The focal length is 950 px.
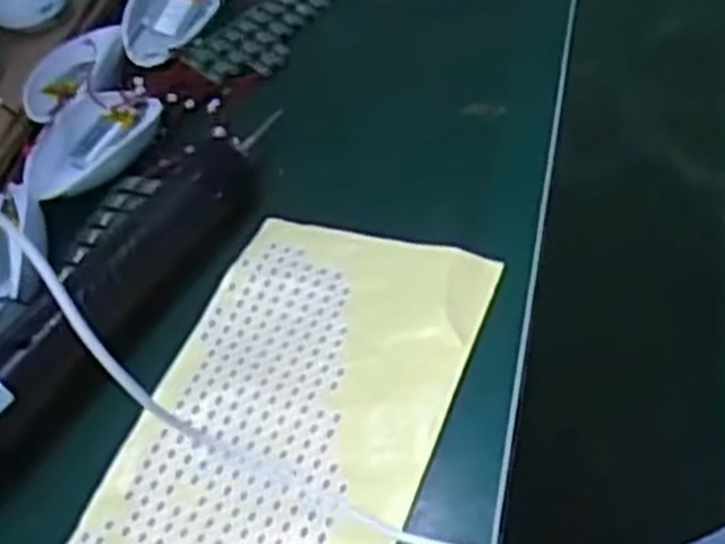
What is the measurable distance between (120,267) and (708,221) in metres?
1.06

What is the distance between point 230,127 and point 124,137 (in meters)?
0.06

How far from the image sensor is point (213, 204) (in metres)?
0.46

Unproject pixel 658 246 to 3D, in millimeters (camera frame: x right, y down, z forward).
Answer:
(398, -35, 1257)

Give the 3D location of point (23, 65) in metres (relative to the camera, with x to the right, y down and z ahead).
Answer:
(-0.196, -0.120, 0.558)

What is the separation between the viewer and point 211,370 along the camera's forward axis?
42.1 centimetres

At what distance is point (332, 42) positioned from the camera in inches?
22.24

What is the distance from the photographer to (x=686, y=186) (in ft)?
4.30

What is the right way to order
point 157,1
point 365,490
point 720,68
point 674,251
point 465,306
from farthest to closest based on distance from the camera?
point 720,68 → point 674,251 → point 157,1 → point 465,306 → point 365,490

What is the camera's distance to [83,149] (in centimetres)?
49.9

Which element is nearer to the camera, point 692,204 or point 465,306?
point 465,306

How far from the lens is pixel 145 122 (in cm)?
51.5

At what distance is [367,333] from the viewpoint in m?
0.42

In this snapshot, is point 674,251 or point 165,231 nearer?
point 165,231

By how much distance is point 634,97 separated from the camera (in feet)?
4.24

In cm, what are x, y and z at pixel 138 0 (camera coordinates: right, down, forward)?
(-13.1, -15.9, 55.7)

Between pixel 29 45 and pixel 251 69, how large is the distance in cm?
13.4

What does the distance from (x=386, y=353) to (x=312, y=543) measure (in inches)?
3.43

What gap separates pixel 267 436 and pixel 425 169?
33.7 centimetres

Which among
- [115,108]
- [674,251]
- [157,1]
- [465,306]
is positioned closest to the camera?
[465,306]

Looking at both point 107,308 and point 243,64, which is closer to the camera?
point 107,308

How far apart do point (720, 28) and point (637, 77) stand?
34.6cm

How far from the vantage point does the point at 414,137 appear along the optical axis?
2.180 ft
